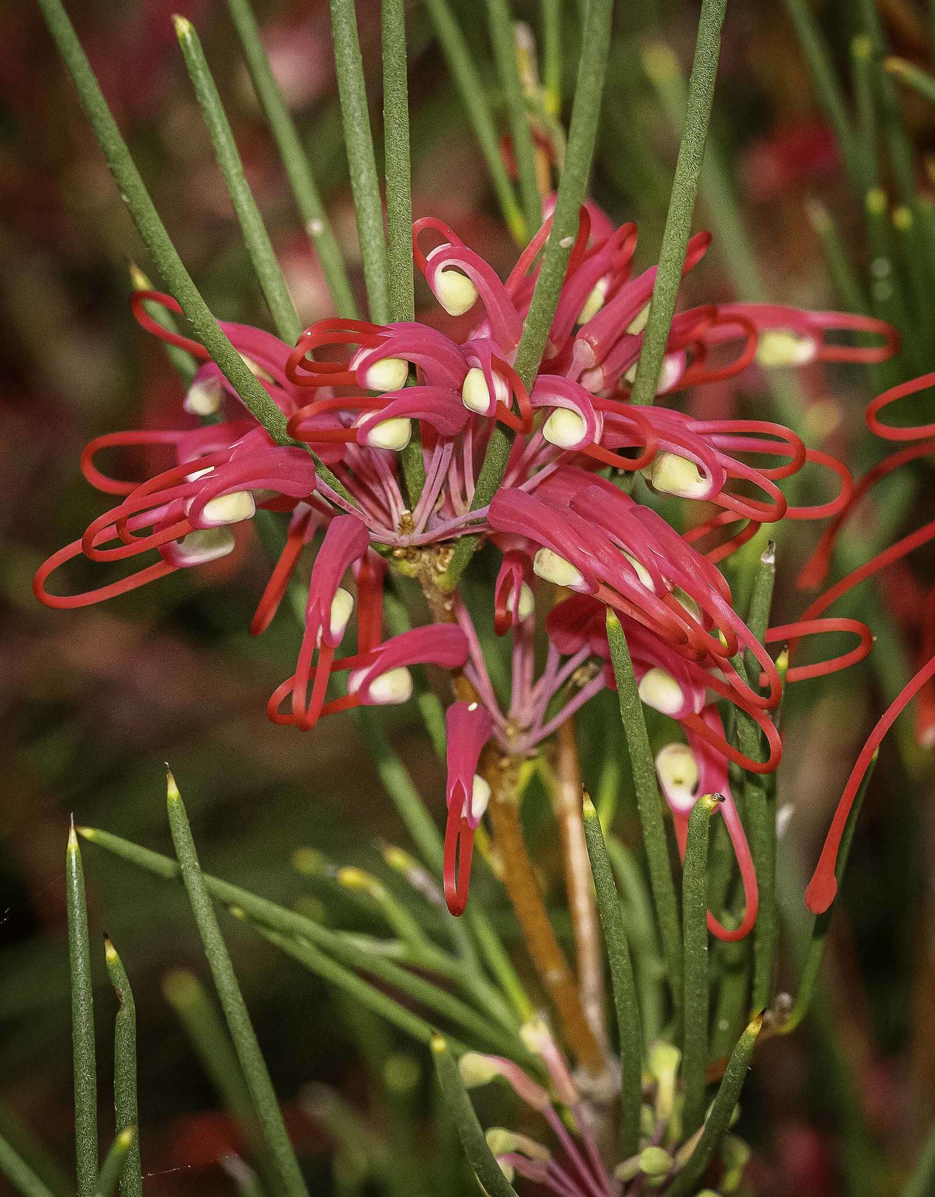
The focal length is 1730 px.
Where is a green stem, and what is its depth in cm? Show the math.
Position in the image: (647, 805)
Edges: (610, 611), (679, 1020)
Size in the image = sqrt((679 - 610)**2 + (1020 - 611)**2) = 415 px
Real size ~ 2.1 cm
Depth = focal length * real size / size in the image = 1730 * 2.1 / 415 = 8.8 cm
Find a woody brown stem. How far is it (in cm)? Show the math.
Position in the image: (578, 881)
Edges: (561, 726), (605, 1051)
Size in the image = sqrt((605 - 561)**2 + (1051 - 726)**2) = 328 px
Real size ~ 2.1 cm
Depth = focal length * real size / size in the image = 1730 * 2.1 / 328 = 11.1 cm
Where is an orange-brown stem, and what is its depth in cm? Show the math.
Position in the image: (537, 918)
Edges: (489, 772), (595, 1076)
Size in the image = sqrt((595 - 489)**2 + (1076 - 772)**2) = 322 px
Real size ~ 1.9 cm
Depth = focal length * real size / size in the image = 1730 * 1.9 / 322 = 10.2 cm
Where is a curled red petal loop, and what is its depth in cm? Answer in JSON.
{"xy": [99, 590], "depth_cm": 9.1}
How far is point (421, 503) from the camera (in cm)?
8.9
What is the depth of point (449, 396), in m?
0.085
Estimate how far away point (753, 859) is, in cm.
9.1
